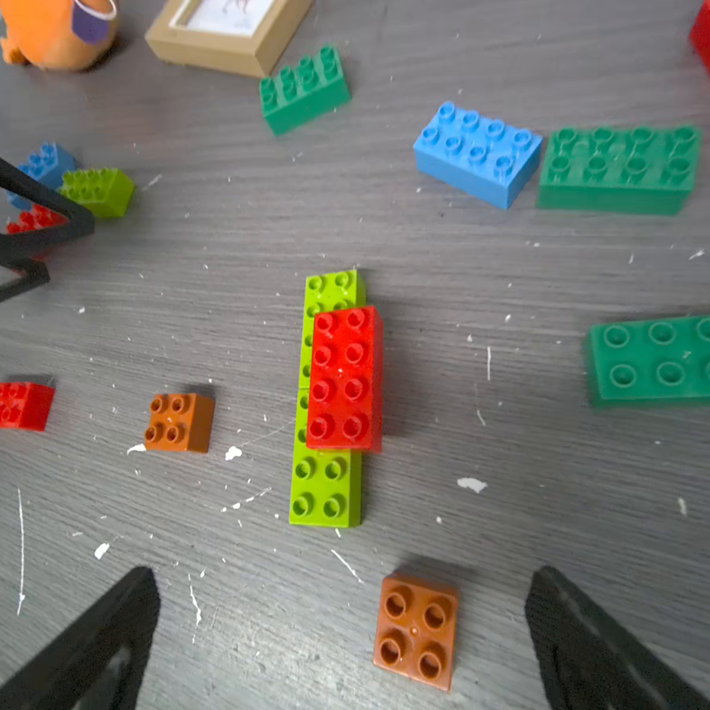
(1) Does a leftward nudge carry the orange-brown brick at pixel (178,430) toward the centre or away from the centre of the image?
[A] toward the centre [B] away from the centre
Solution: B
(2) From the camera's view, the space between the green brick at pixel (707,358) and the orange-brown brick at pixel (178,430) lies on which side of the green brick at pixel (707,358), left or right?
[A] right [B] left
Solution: B
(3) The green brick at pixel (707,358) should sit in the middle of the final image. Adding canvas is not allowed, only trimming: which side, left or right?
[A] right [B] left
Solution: B
